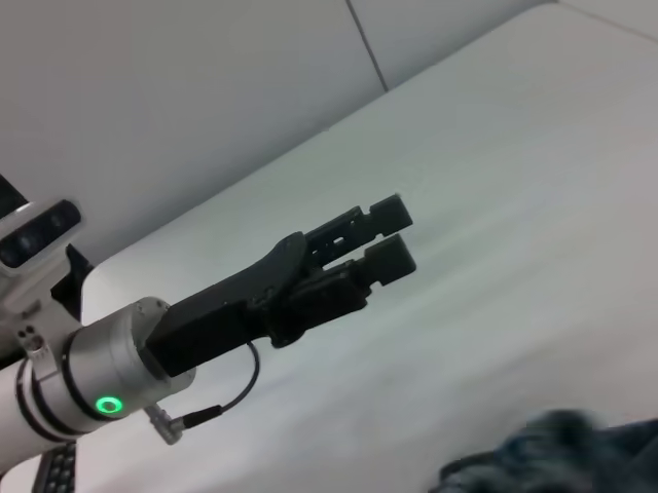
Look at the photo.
the spot at x=629, y=316 depth from viewpoint	369 millimetres
farther object (the spot at x=295, y=229 | the spot at x=410, y=403)	The spot at x=295, y=229
the spot at x=314, y=381 camera distance	441 millimetres
